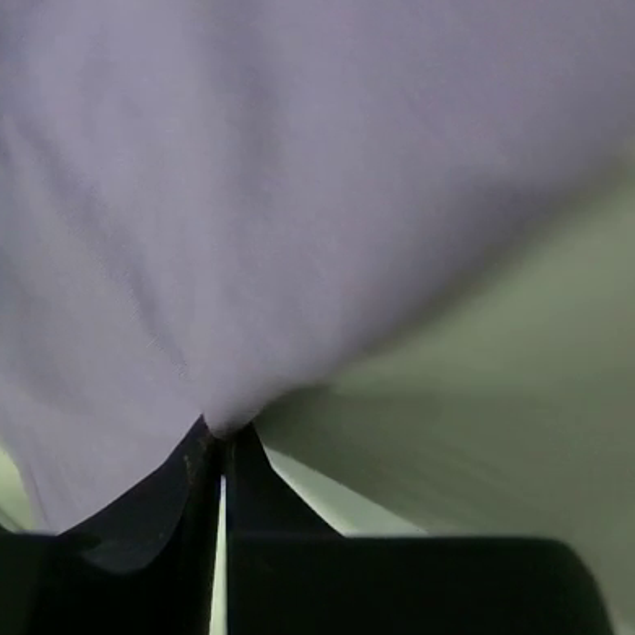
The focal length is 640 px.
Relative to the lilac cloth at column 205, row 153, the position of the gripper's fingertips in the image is lower.
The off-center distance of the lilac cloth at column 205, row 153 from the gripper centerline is 0.2cm to the left.
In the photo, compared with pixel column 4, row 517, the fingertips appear higher.
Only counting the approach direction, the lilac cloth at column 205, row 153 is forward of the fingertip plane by 1.2cm.
